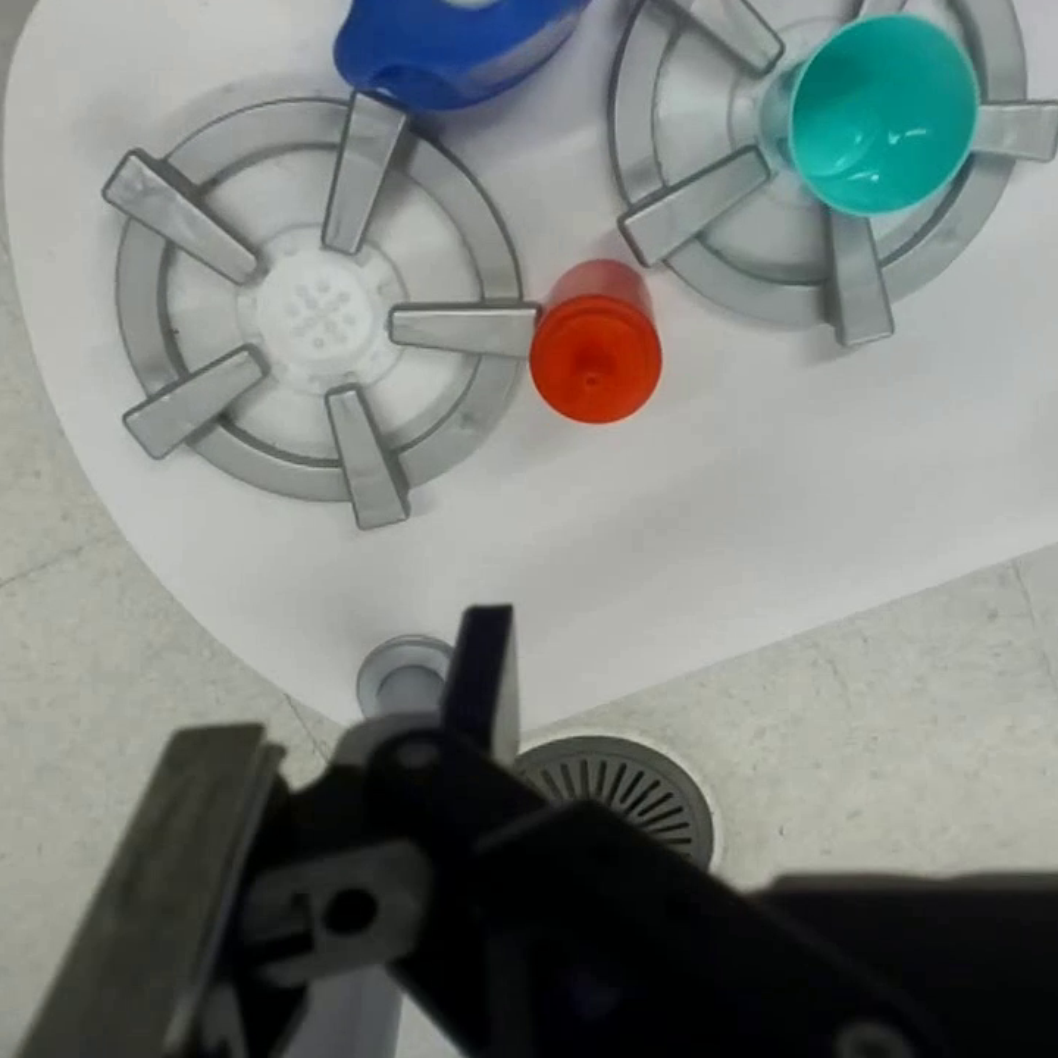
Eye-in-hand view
- Pushing the grey burner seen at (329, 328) leftward: does that bring it nearer the image centre?
- No
- Were this image turned on its side clockwise, would the orange bottle seen at (597, 335) be shown above or below the grey burner?
- Below
- If a tape measure were stretched from the blue bottle seen at (434, 53) to the orange bottle seen at (597, 335), which way would it unroll in the image, right or left?
- Right
- In a y-up frame laid over the photo, is the y component of the offset vector from the grey burner toward the blue bottle seen at (434, 53) negative or positive?
- Positive
